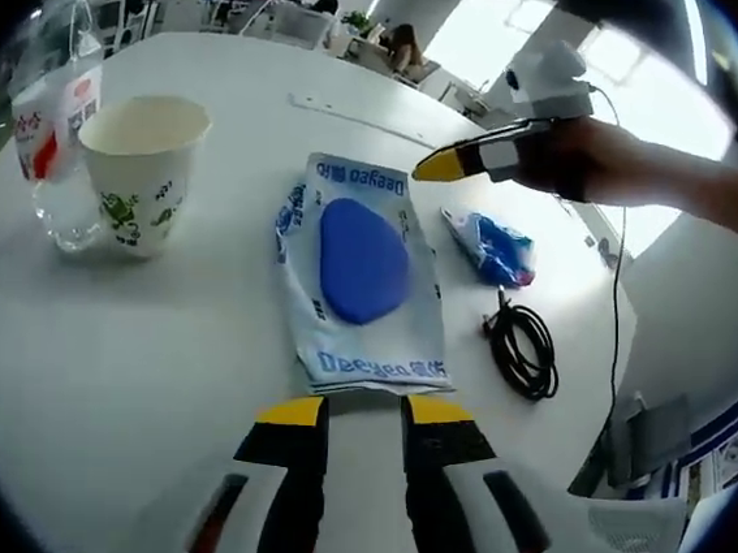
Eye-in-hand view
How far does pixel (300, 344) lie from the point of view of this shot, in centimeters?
approx. 14.1 cm
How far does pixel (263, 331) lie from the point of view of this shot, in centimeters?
approx. 14.6 cm
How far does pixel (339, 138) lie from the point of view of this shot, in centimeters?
approx. 32.1 cm
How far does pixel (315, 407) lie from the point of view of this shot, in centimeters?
approx. 10.0 cm
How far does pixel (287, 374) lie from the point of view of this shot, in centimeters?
approx. 13.8 cm
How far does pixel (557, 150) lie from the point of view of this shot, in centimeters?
approx. 17.1 cm
